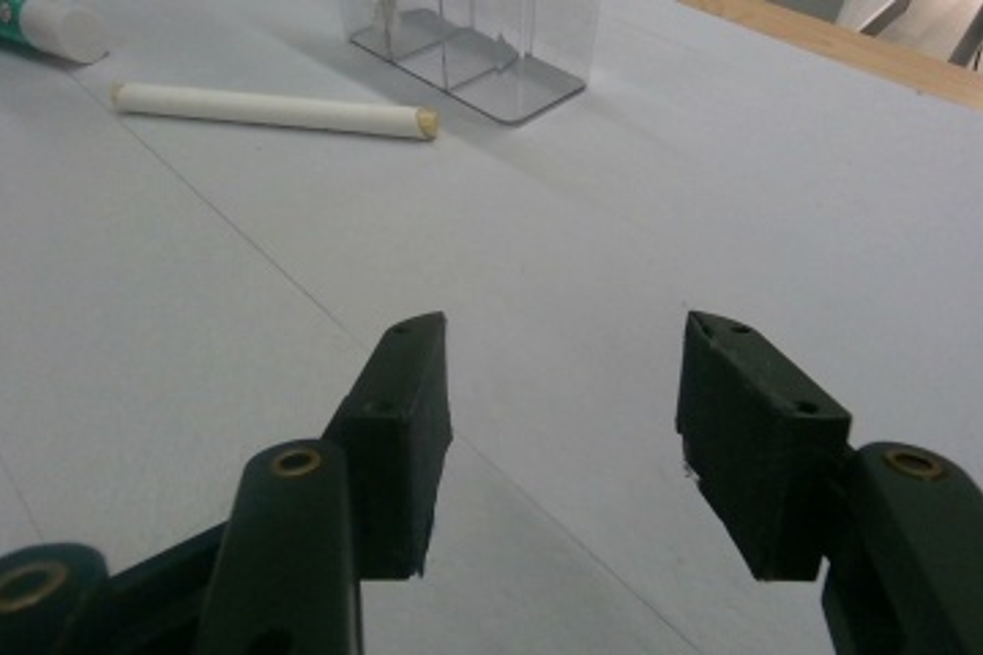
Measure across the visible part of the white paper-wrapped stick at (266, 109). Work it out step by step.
Actual size ≈ 14.6 cm
Edges: (112, 97), (436, 124)
Size in pixels = √((436 − 112)² + (124 − 97)²) = 325 px
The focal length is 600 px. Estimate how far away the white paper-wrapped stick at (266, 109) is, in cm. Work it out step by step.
Depth = focal length × actual size ÷ size in pixels = 600 × 14.6 ÷ 325 = 27.0 cm
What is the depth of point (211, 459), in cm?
16.0
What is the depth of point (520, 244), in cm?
21.9
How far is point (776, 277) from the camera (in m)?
0.212
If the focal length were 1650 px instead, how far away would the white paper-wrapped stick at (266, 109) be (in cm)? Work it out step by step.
Depth = focal length × actual size ÷ size in pixels = 1650 × 14.6 ÷ 325 = 74.1 cm
